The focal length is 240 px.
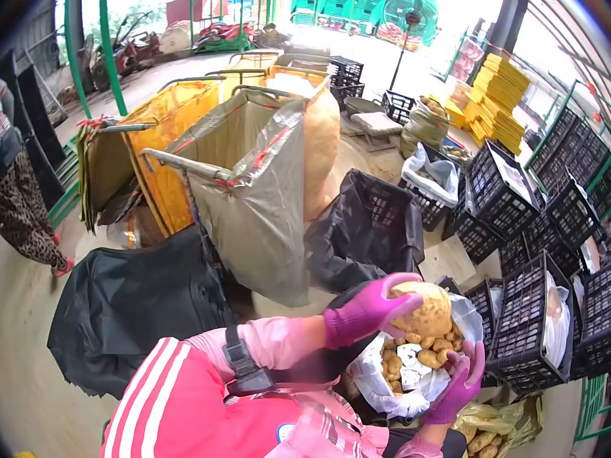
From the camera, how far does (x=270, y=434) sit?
0.166m

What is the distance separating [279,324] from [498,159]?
140.9cm

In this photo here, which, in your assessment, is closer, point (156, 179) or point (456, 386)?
point (456, 386)

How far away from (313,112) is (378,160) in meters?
1.188

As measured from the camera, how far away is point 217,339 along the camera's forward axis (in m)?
0.298

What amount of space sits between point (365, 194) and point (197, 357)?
39.70 inches

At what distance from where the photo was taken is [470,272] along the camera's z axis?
1083mm

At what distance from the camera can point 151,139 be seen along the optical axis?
45.9 centimetres

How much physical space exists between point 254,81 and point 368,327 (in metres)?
1.170

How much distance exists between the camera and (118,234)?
77.3cm

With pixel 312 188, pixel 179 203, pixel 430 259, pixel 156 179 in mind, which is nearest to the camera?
pixel 156 179

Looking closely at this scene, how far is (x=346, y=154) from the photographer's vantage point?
5.152 ft

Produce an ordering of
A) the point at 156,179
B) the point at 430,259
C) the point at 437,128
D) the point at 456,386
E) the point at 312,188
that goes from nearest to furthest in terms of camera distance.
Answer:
the point at 456,386 < the point at 156,179 < the point at 312,188 < the point at 430,259 < the point at 437,128

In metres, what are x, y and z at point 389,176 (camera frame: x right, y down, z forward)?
(0.575, -0.366, 1.519)

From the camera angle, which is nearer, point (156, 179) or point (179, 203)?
point (156, 179)

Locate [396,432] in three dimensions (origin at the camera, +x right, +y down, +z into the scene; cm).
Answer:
(22.5, 48.6, 37.4)

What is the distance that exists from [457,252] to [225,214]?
1267 mm

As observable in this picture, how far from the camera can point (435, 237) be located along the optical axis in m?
1.243

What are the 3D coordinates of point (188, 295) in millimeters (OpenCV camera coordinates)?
(-308, 170, 546)

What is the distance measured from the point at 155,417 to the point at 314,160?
2.366 ft

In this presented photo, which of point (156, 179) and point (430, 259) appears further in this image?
point (430, 259)

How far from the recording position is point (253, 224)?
44.9cm

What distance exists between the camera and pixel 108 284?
0.593m
